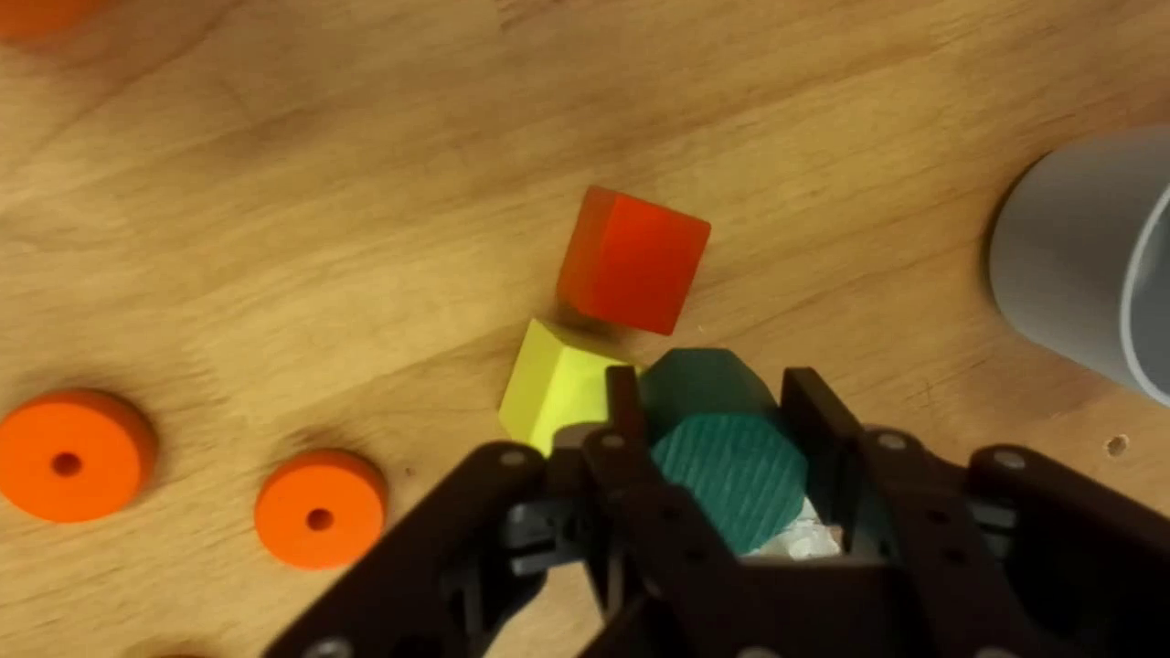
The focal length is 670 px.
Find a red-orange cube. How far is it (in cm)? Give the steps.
Location: (635, 245)
Endpoints: (612, 322), (650, 204)
Size in pixels = √((650 - 612)² + (322 - 204)²) = 124 px
Physical size ≈ 3.3 cm
Distance = focal length × physical size / size in pixels = 670 × 3.3 / 124 = 17.8 cm
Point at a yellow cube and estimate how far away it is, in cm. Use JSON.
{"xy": [554, 396], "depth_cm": 18.5}
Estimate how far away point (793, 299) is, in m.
0.225
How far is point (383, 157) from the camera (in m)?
0.184
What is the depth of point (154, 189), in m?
0.173
